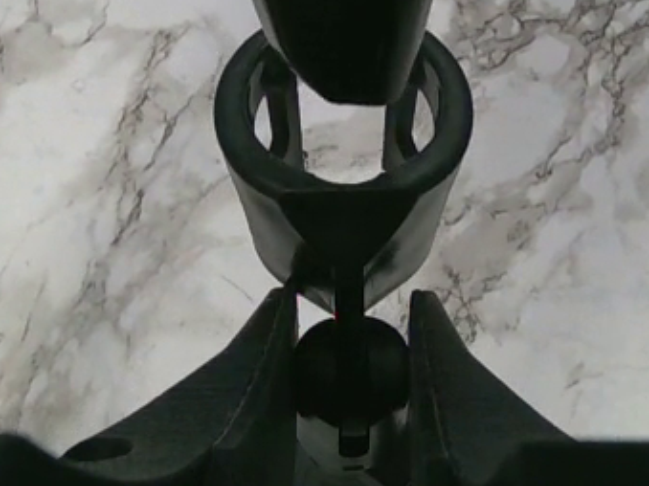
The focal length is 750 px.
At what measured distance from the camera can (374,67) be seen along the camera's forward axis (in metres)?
0.085

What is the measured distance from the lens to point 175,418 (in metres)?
0.087

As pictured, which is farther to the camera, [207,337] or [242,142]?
[207,337]

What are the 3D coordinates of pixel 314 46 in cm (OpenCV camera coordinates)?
(-0.1, -2.2, 8.2)

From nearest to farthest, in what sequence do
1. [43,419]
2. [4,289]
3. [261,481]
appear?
[261,481]
[43,419]
[4,289]

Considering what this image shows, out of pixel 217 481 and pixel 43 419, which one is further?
pixel 43 419

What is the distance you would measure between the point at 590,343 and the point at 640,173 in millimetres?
98

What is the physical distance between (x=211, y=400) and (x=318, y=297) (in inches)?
1.99

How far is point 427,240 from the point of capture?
0.134 metres

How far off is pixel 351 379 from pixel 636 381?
0.235 meters

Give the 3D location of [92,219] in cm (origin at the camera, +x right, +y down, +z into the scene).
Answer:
(-10.7, -1.1, 36.0)

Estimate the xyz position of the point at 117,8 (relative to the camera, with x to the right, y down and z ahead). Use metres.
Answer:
(-0.112, -0.128, 0.414)

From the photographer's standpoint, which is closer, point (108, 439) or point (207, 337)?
point (108, 439)

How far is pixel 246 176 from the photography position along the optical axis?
119 mm

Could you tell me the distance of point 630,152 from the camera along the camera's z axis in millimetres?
373

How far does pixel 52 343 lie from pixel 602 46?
0.318m

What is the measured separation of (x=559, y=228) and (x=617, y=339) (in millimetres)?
59

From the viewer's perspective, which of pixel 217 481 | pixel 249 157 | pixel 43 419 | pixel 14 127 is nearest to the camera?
pixel 217 481

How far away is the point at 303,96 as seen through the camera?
388 millimetres

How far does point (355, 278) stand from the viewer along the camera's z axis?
12.7 cm

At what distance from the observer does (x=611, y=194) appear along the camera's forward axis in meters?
0.363

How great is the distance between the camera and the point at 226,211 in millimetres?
361

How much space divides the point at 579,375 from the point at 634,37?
20.2 cm
